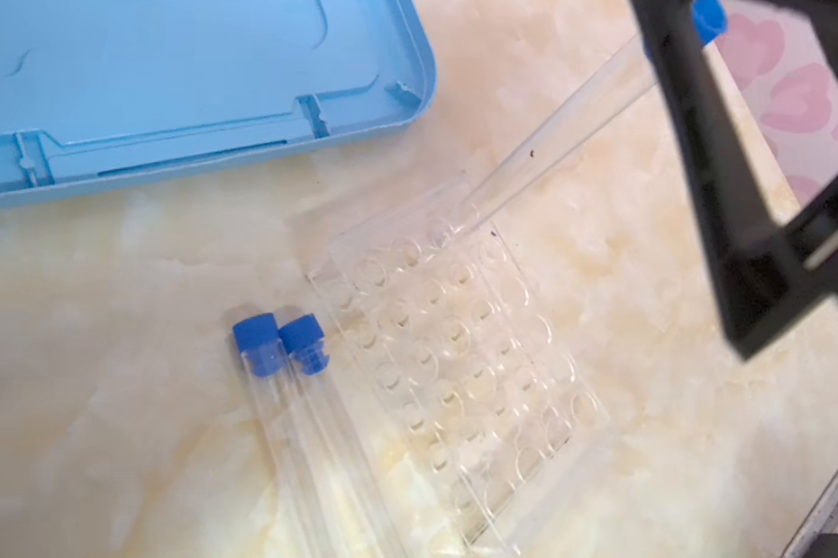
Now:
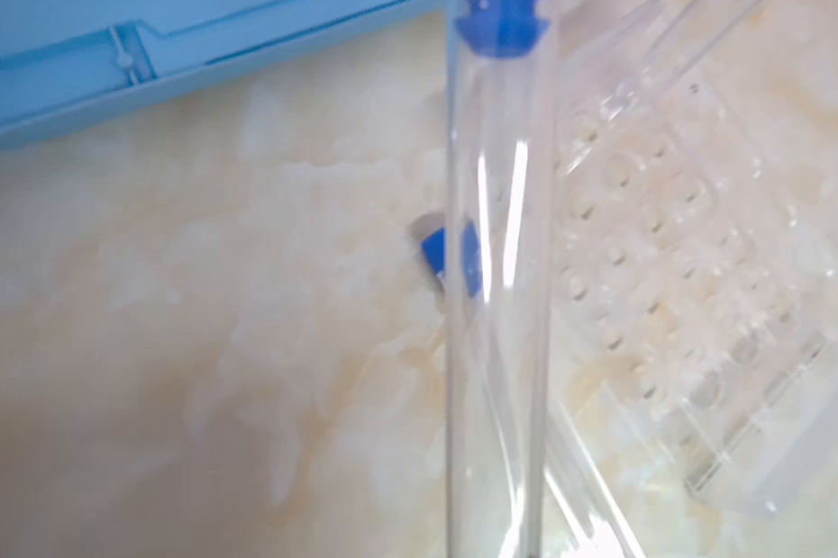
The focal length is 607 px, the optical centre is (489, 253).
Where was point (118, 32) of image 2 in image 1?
[22, 139]
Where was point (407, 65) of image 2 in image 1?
[272, 190]
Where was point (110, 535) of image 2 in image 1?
out of view
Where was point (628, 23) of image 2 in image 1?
[447, 180]
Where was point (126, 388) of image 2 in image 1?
out of view
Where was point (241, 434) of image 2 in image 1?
[86, 486]
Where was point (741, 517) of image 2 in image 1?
out of view
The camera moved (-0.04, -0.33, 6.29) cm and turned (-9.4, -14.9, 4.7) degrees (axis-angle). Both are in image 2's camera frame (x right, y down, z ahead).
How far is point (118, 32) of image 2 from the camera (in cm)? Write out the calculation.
In image 1: (22, 139)
Lens distortion: small, but non-square pixels can throw off triangulation
Depth by eye ≈ 17.6 cm
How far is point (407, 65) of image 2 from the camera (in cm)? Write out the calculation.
In image 1: (272, 190)
Lens distortion: small, but non-square pixels can throw off triangulation
Depth by eye ≈ 20.5 cm
